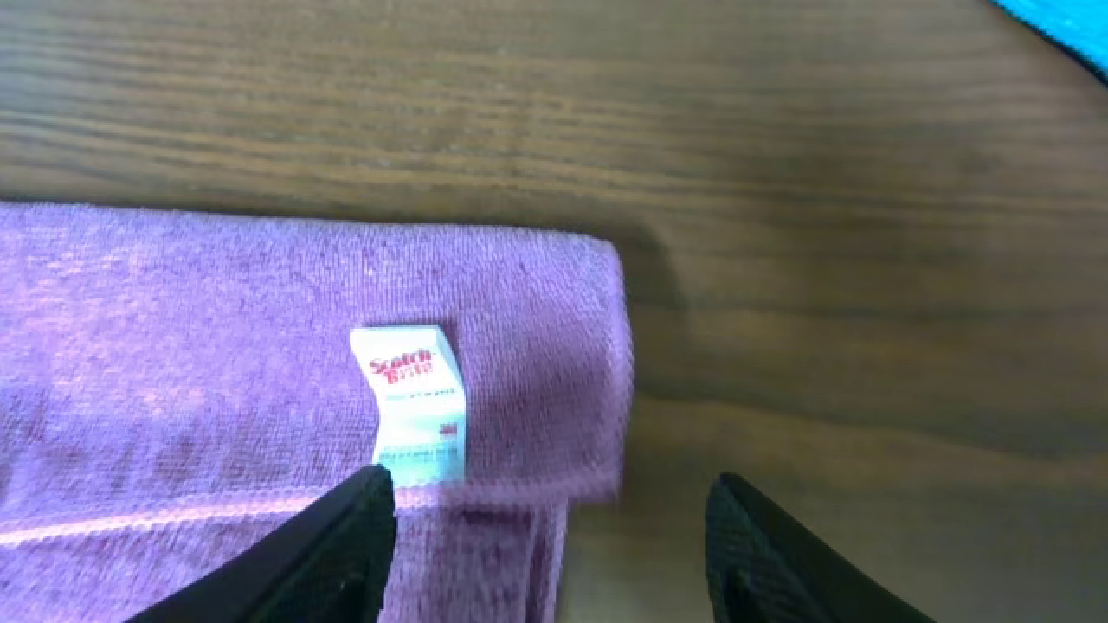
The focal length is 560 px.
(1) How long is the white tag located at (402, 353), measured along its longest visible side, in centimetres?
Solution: approximately 3.3 centimetres
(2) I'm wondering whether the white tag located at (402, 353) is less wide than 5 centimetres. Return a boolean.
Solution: true
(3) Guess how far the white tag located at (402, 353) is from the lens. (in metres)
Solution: approximately 0.119 metres
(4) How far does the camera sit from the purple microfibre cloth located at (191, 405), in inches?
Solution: approximately 5.2 inches
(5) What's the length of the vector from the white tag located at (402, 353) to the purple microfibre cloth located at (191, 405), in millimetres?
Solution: approximately 56 millimetres
